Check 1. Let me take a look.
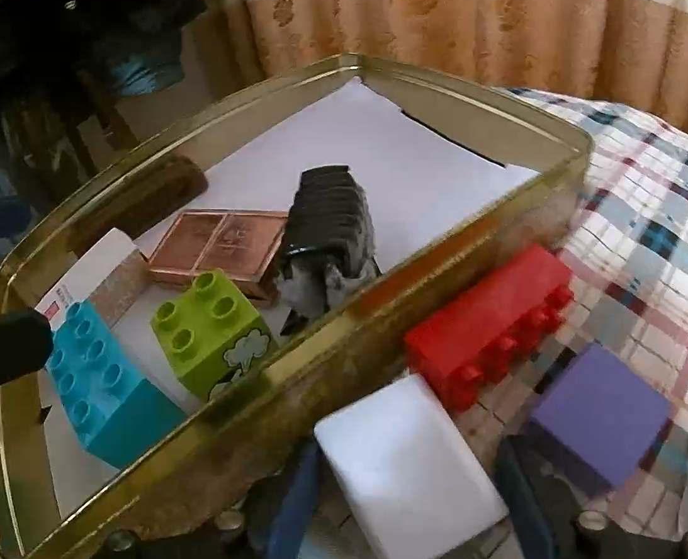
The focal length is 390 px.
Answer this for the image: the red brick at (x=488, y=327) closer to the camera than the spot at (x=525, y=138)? Yes
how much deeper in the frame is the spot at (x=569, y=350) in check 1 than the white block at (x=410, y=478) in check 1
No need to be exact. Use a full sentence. The distance from the camera to the spot at (x=569, y=350) in check 1 exceeds that to the white block at (x=410, y=478) in check 1 by 36 millimeters.
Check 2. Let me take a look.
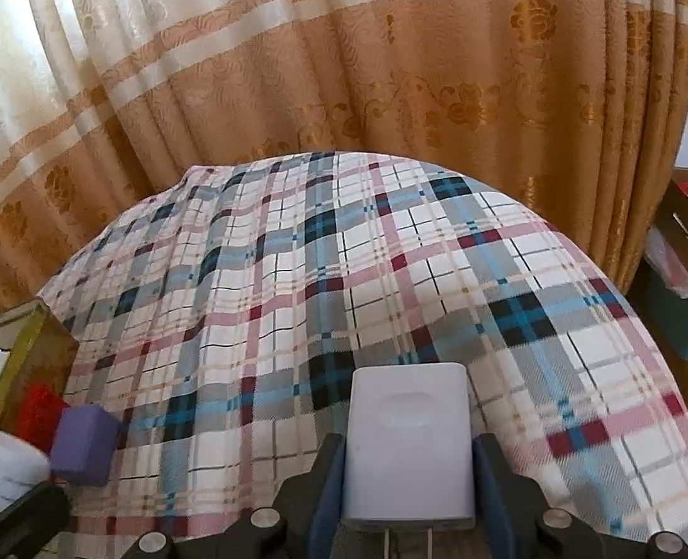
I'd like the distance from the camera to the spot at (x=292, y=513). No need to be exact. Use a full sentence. From the lens, the spot at (x=292, y=513) is about 76 millimeters away.
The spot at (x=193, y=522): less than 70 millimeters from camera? No
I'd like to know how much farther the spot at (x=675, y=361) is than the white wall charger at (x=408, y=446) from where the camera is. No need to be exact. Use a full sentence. The distance from the camera to the spot at (x=675, y=361) exceeds that to the white wall charger at (x=408, y=446) by 508 millimeters.
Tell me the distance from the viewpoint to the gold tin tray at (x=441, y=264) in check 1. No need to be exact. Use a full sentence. The distance between the lens and the gold tin tray at (x=441, y=264) in check 1 is 110 millimeters.
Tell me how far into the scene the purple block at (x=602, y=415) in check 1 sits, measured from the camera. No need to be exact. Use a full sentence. Along the camera's viewing axis, the purple block at (x=602, y=415) in check 1 is 92 millimeters out.
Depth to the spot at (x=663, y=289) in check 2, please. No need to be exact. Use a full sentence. In camera coordinates, the spot at (x=663, y=289) in check 2 has a depth of 626 millimeters.
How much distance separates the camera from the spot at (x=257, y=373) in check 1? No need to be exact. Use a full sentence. The spot at (x=257, y=373) in check 1 sits 90 millimeters from the camera.
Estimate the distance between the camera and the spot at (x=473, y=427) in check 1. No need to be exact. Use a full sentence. From the lens, the spot at (x=473, y=427) in check 1 is about 119 millimeters away.
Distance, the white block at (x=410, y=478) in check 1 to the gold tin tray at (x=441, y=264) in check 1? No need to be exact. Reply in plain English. Straight-line distance, the white block at (x=410, y=478) in check 1 to the gold tin tray at (x=441, y=264) in check 1: 61 millimeters.
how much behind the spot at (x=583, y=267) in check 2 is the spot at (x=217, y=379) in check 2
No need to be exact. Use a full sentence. The camera's distance to the spot at (x=217, y=379) in check 2 is greater than its distance to the spot at (x=583, y=267) in check 2 by 25 millimeters.
